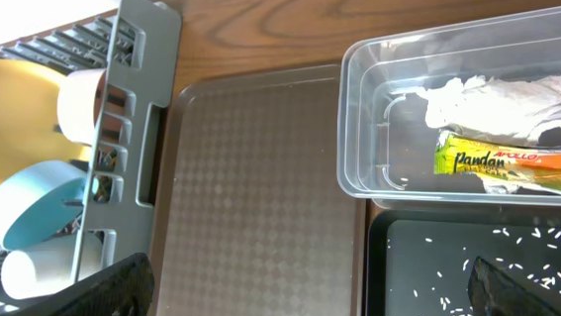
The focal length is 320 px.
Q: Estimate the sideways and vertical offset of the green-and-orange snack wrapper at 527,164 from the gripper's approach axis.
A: right: 0.188m, then down: 0.042m
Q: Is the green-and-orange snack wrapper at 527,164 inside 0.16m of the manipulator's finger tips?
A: no
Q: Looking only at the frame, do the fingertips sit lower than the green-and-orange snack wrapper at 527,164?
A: yes
